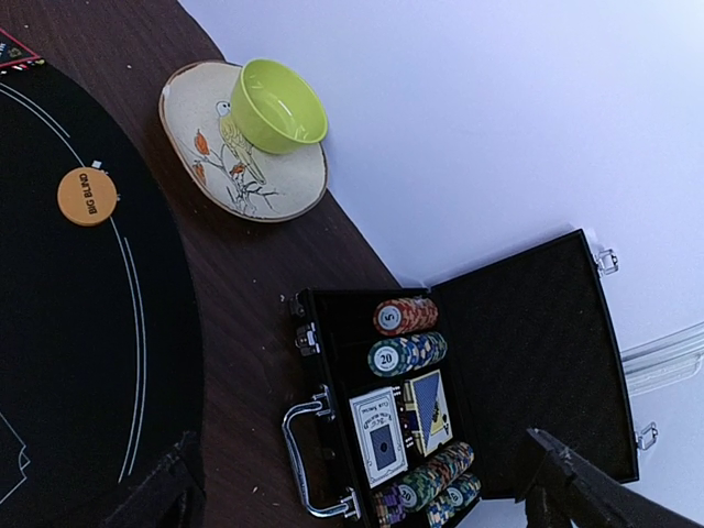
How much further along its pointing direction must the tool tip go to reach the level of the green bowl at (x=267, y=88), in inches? Roughly 14.1 inches.
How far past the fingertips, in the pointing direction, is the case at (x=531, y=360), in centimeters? Estimated 25.2 centimeters.
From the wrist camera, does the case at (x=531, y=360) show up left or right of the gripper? Right, that's it.
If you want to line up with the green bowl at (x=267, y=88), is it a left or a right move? My answer: left.
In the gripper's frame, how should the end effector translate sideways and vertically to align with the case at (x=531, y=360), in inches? Go 7.9 inches right and 7.0 inches down.
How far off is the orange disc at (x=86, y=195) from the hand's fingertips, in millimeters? That's about 262 millimeters.
